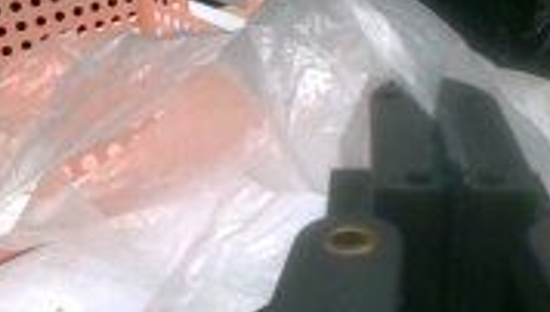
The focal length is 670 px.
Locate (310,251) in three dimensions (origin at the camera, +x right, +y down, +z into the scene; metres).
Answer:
(0.004, 0.010, 0.072)

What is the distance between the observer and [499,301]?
81 millimetres

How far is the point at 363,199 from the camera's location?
0.09 metres

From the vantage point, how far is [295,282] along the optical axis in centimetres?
6.7

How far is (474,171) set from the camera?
0.268 feet

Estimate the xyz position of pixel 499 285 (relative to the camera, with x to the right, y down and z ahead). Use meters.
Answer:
(0.028, 0.016, 0.081)

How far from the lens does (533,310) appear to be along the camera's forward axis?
2.73 inches

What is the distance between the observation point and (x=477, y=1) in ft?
5.77

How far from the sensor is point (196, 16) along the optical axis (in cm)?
54.1

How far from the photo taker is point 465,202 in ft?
0.26
